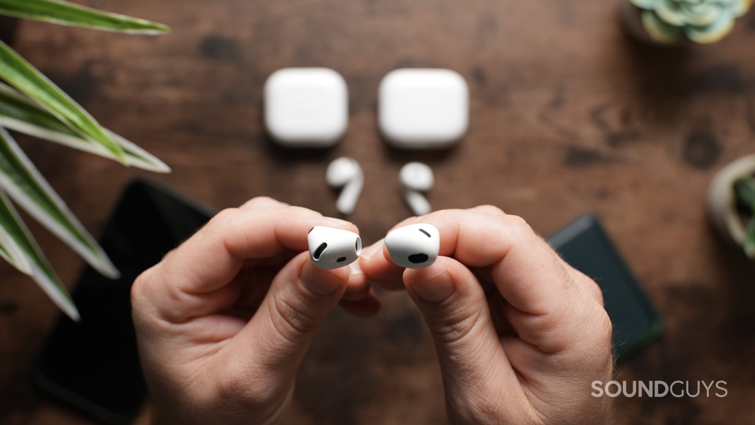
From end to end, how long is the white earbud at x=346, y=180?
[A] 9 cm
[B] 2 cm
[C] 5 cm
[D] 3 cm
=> D
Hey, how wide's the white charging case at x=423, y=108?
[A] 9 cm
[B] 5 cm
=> B
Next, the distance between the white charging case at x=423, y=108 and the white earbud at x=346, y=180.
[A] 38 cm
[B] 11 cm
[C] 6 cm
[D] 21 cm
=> C
